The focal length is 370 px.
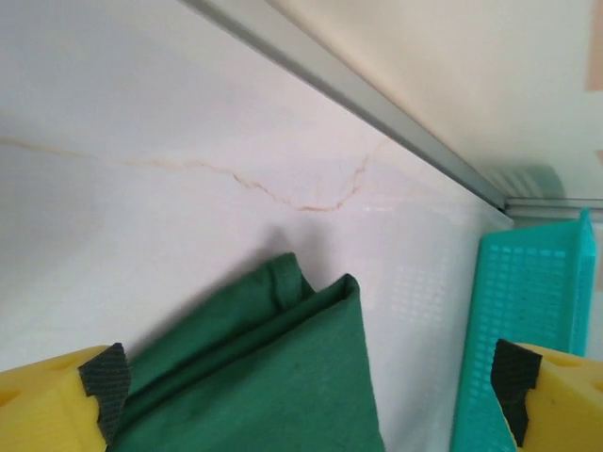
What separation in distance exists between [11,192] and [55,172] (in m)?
0.013

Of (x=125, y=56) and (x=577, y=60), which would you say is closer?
(x=125, y=56)

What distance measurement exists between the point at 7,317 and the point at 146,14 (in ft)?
0.359

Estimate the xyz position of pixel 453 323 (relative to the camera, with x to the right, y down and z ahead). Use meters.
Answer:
(0.170, 0.110, 0.412)

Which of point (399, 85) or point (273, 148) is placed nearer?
point (273, 148)

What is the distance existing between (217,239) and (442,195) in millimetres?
260

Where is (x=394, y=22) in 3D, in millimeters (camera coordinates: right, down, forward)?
(49, -107, 194)

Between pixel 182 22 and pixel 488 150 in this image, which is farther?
pixel 488 150

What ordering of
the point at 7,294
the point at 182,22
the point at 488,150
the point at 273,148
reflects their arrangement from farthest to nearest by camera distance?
the point at 488,150 → the point at 273,148 → the point at 182,22 → the point at 7,294

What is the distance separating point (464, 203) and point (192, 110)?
1.108ft

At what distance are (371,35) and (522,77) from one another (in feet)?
0.338

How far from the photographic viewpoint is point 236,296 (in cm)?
16.7

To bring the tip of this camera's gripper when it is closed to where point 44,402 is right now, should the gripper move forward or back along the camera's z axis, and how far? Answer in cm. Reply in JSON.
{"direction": "back", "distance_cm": 2.6}

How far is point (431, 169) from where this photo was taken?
0.328 m

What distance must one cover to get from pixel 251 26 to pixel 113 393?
153 mm

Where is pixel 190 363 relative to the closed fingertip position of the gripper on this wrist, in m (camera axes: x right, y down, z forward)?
(-0.048, 0.023, 0.060)

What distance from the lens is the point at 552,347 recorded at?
14.50 inches

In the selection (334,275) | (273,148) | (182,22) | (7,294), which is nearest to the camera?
(7,294)

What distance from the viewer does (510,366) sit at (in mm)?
86

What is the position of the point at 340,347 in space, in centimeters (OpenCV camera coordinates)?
(2.1, 6.5, 19.7)

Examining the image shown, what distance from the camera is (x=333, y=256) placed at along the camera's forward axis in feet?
0.748

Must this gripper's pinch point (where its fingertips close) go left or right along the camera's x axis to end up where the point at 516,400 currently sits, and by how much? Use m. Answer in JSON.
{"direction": "right", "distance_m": 0.048}

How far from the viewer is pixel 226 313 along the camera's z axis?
0.162 metres

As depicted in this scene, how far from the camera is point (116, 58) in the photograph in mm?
124

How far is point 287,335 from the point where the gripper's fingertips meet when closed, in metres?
0.082

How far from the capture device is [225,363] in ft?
0.528

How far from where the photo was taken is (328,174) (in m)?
0.218
